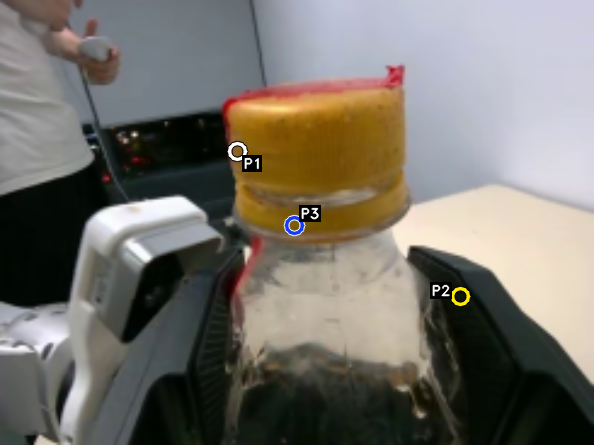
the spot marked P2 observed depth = 3 inches
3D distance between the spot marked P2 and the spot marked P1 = 2 inches
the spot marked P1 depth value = 3 inches
